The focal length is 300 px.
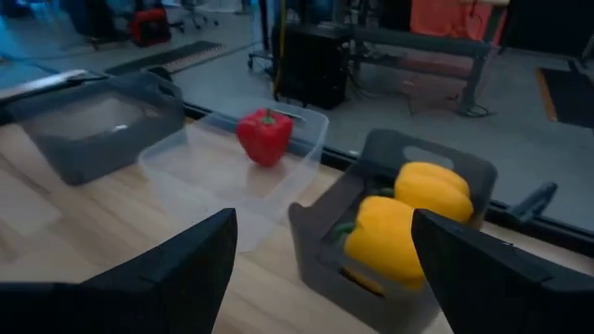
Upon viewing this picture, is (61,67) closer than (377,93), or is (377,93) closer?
(377,93)

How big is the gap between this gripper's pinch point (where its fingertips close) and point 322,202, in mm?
199

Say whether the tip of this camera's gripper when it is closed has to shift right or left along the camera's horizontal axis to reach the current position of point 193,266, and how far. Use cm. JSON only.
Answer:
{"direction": "left", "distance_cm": 3.6}

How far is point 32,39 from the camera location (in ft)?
12.949

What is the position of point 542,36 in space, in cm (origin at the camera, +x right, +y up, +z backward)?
(270.5, 148.2, -334.2)

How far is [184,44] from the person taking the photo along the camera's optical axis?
13.191 ft

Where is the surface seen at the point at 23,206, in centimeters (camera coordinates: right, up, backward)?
(-33.5, -4.5, -36.2)

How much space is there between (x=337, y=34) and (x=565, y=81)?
2.397 m

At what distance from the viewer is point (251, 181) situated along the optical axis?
16.08 inches

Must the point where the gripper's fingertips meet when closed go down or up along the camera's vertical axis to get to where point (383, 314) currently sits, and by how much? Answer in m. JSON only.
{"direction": "down", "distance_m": 0.091}

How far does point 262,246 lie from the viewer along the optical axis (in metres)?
0.323

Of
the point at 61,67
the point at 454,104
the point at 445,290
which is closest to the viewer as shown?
the point at 445,290

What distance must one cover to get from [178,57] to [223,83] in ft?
3.344

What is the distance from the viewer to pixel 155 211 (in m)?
0.361

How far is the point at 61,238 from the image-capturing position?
12.78 inches

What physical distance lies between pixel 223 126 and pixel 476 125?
2271 millimetres

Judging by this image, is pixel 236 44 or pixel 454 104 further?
pixel 236 44

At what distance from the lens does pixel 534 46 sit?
11.244ft

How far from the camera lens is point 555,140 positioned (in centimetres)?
203.3

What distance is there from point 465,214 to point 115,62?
4.037 m

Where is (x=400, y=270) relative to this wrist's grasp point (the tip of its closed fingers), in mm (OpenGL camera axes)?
(67, -60, -123)

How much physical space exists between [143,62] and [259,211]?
146.84 inches

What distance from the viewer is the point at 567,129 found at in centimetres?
216.3

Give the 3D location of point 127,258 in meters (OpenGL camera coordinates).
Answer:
(-0.177, -0.091, -0.307)

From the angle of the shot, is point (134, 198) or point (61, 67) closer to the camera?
point (134, 198)

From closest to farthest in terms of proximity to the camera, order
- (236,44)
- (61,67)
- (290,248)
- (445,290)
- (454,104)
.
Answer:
(445,290) < (290,248) < (454,104) < (61,67) < (236,44)

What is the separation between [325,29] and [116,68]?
7.697ft
